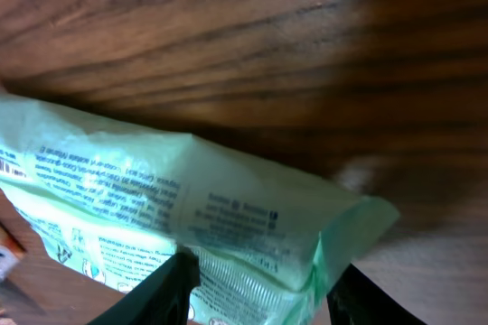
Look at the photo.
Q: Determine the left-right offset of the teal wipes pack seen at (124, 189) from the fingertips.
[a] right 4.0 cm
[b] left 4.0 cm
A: [b]
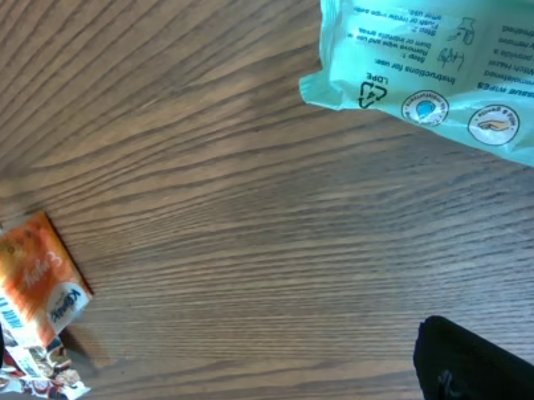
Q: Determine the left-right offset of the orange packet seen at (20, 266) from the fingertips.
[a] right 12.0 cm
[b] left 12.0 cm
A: [b]
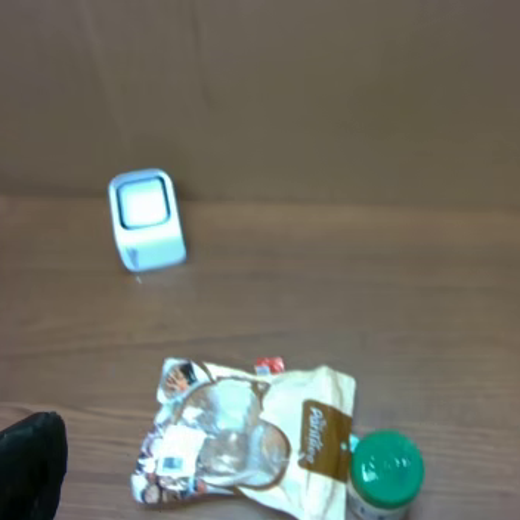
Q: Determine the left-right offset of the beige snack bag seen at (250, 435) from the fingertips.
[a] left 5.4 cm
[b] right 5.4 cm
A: [a]
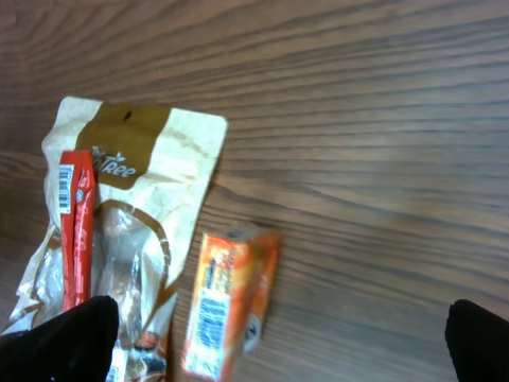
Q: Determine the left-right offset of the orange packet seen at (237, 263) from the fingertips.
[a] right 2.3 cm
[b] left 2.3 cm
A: [b]
